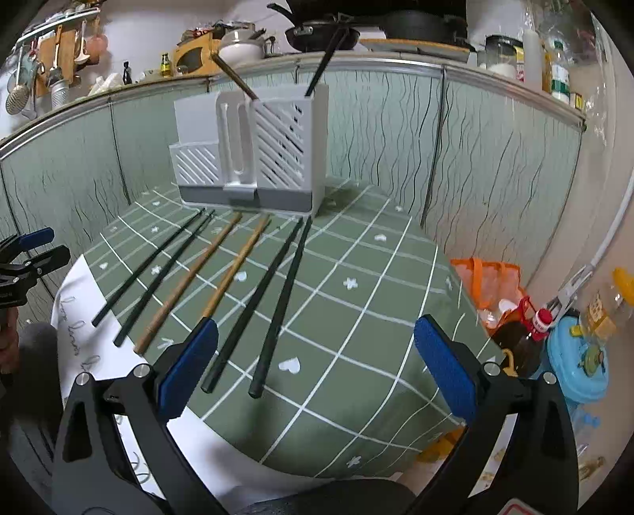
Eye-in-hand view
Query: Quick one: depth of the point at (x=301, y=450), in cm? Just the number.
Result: 11.5
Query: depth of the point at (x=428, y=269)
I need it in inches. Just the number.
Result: 9.7
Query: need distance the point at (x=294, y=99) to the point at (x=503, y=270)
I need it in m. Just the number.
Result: 0.646
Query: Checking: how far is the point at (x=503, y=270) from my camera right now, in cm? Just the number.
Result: 51.8
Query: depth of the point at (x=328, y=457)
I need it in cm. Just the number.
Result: 12.1
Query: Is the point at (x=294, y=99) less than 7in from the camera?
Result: No
